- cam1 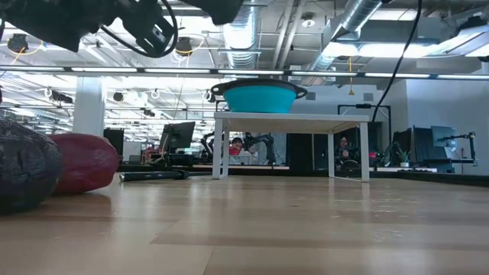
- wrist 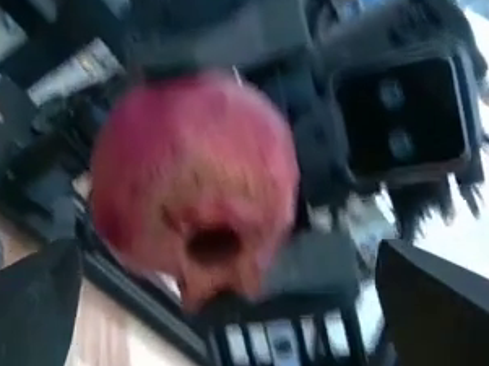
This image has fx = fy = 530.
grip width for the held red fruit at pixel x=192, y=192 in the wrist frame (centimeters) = 4.2
